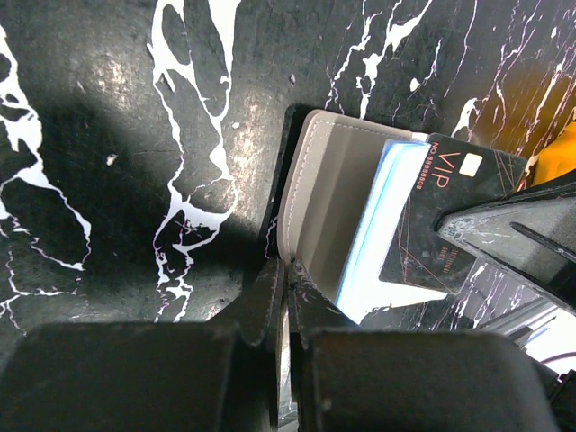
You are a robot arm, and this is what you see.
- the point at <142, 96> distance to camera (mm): 95
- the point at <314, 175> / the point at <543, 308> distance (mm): 589
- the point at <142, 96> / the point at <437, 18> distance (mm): 130
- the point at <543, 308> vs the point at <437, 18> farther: point at <543, 308>
